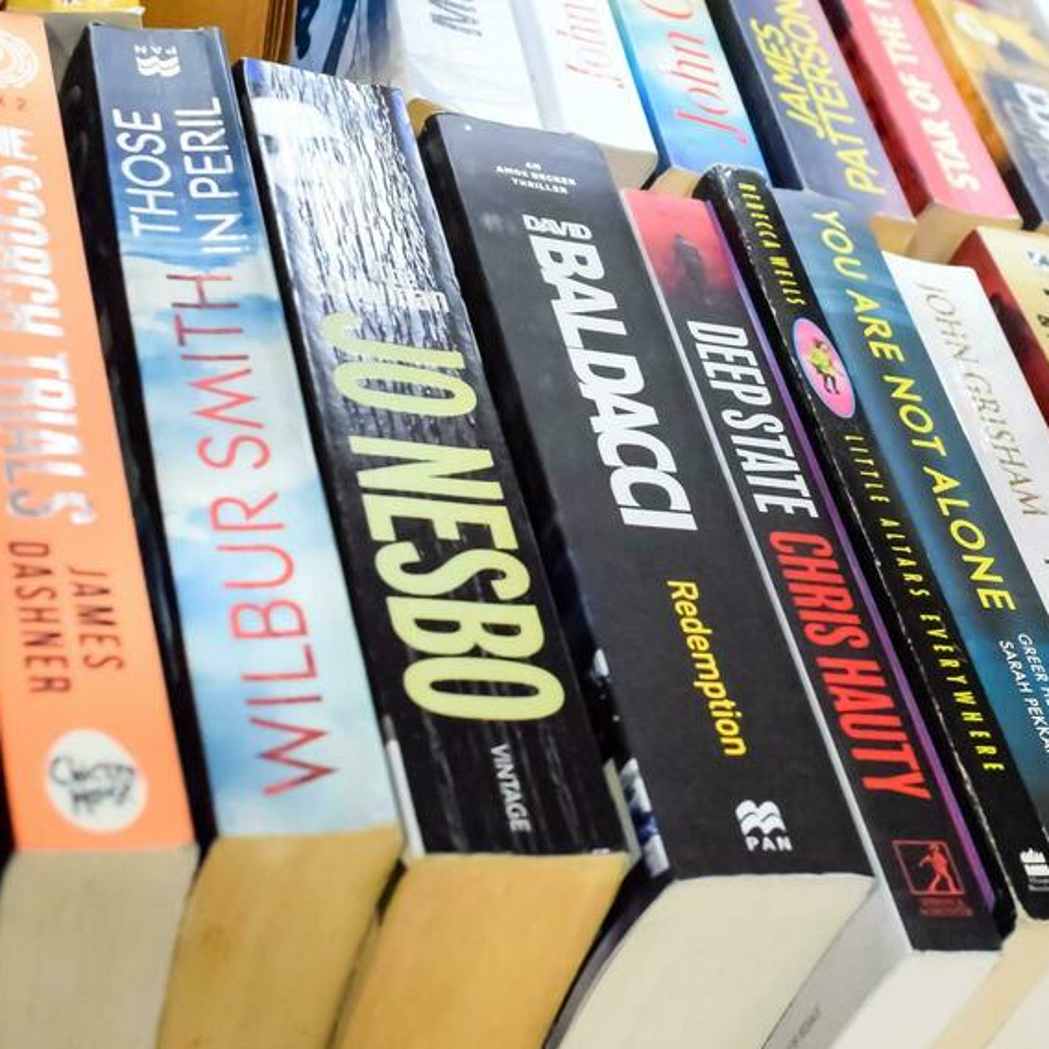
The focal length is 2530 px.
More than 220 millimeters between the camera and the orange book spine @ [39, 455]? Yes.
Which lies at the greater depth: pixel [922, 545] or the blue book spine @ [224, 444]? Pixel [922, 545].
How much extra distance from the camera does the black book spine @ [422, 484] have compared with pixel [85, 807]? ~90 millimeters.
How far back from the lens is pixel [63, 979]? ~524 millimeters.
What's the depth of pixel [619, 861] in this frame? ~546 millimeters.
